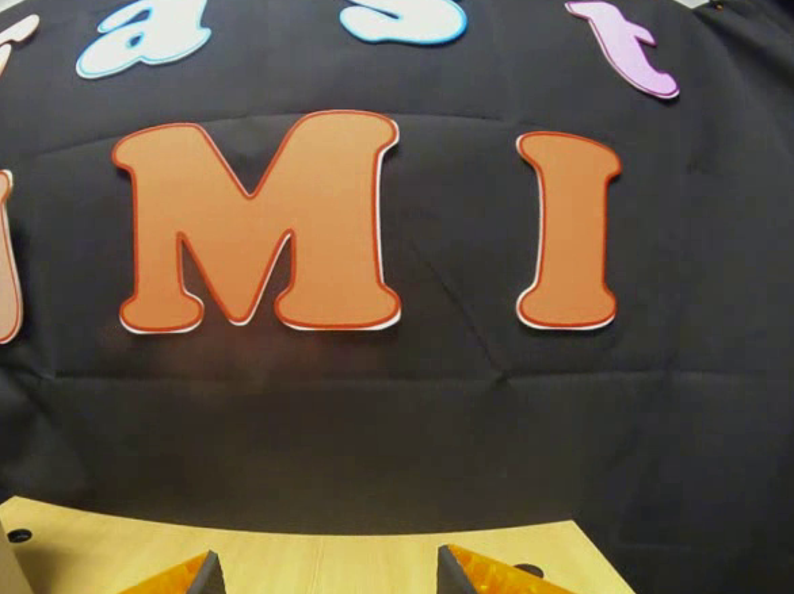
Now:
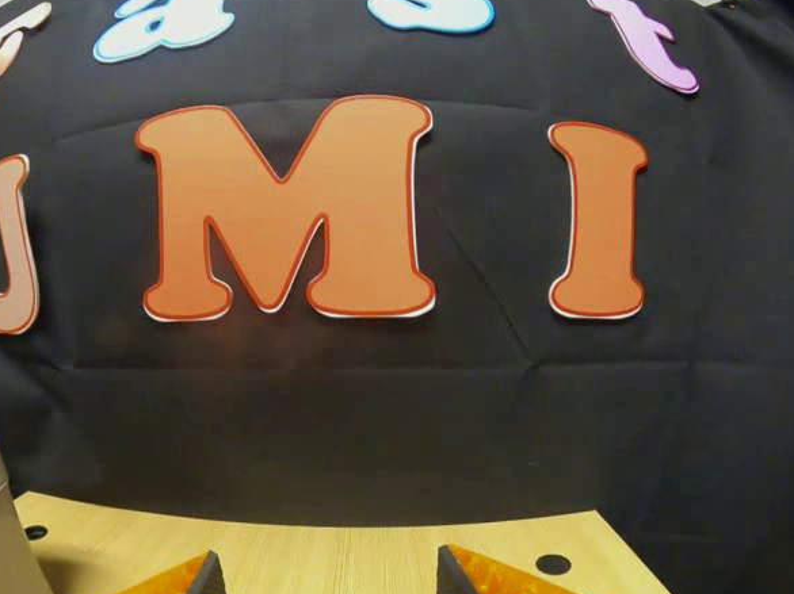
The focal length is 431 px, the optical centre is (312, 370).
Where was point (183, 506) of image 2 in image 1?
[162, 513]
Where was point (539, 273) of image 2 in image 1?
[507, 285]
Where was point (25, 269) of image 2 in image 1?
[9, 281]
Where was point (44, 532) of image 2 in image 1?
[27, 536]
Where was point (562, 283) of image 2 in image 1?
[531, 294]
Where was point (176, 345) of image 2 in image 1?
[152, 356]
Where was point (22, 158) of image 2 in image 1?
[6, 174]
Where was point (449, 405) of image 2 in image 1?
[416, 415]
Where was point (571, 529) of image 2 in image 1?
[546, 539]
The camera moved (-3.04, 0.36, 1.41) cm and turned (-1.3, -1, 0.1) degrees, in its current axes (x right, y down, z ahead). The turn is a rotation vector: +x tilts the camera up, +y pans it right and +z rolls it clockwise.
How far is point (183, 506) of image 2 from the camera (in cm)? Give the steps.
Same point in image 1: (162, 513)
Lens distortion: too large to triangulate
Depth by eye: about 65.2 cm
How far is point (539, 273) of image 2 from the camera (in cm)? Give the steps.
Same point in image 1: (507, 285)
Lens distortion: too large to triangulate
Depth by eye: about 46.5 cm
